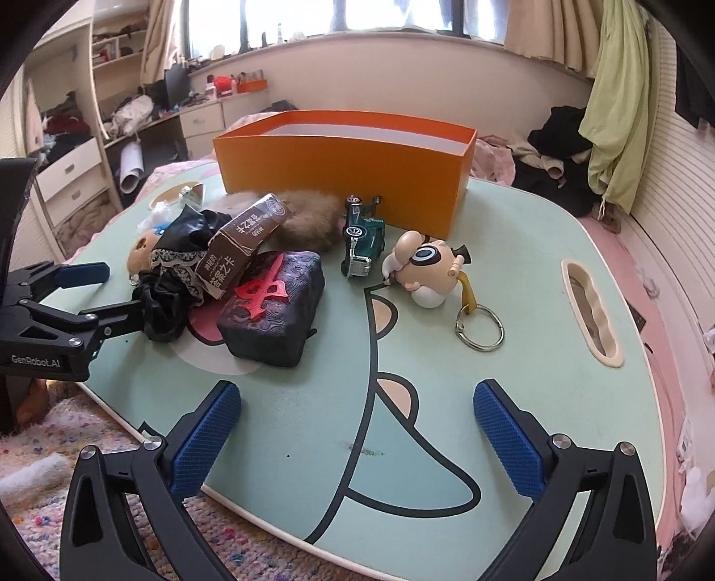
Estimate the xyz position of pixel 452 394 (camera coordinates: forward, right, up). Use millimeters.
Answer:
(115, 43, -41)

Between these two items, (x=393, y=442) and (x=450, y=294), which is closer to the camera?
(x=393, y=442)

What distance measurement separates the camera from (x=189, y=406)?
108 millimetres

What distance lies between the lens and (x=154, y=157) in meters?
1.288

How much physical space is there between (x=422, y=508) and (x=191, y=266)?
0.158m

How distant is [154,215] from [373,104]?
143.6 cm

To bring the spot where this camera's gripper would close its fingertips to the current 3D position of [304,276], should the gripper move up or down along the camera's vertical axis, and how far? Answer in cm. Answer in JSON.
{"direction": "up", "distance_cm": 5.0}

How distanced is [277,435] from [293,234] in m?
0.115

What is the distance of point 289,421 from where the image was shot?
107mm

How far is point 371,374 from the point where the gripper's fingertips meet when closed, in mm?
9

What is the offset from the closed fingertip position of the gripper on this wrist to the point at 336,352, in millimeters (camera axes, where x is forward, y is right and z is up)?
(3, -11, 13)

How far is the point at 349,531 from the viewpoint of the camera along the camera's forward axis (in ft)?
0.249

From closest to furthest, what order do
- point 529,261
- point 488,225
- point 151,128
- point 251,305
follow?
point 251,305, point 529,261, point 488,225, point 151,128

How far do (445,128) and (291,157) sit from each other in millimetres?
163

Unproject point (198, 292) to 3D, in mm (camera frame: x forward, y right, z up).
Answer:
(139, -91, 7)

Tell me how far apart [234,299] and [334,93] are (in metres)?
1.595

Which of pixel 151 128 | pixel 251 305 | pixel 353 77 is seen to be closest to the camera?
pixel 251 305

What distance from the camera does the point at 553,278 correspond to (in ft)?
0.560

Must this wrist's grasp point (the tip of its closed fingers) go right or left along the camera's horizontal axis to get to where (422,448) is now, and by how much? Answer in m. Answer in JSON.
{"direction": "right", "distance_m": 0.025}

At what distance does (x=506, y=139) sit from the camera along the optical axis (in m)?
1.067

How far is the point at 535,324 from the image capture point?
14.2cm

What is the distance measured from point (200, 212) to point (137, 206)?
0.276 metres

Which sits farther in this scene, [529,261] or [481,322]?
[529,261]

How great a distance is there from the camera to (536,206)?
0.255 meters

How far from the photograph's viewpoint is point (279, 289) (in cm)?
12.1

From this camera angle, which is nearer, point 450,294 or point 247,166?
point 450,294

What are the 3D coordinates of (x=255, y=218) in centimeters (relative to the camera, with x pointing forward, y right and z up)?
(13.0, -5.2, 4.4)
